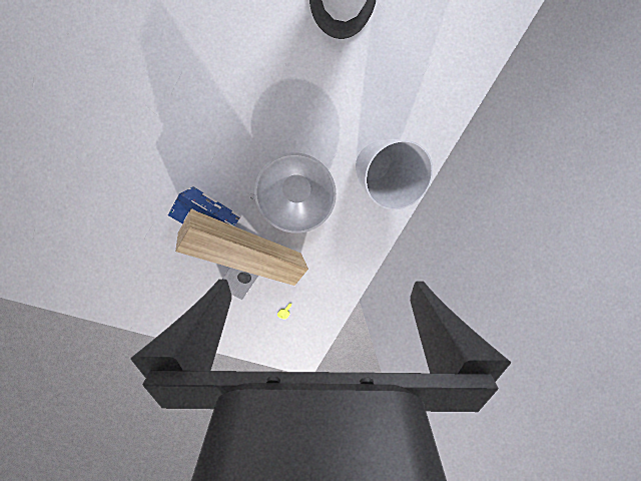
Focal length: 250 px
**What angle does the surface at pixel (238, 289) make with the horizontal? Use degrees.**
0 degrees.

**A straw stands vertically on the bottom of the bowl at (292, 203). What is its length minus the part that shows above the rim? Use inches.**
1.8 inches.

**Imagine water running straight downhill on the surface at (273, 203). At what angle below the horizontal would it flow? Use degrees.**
46 degrees.

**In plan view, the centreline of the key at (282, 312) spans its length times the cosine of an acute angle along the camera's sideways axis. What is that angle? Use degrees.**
56 degrees.

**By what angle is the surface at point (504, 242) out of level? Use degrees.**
90 degrees.

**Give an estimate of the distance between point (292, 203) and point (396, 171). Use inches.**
7.4 inches.

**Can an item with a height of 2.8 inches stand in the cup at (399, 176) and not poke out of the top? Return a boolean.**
True

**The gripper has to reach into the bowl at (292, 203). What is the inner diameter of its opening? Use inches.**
4.9 inches.

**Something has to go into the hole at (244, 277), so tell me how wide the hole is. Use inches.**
1.1 inches.

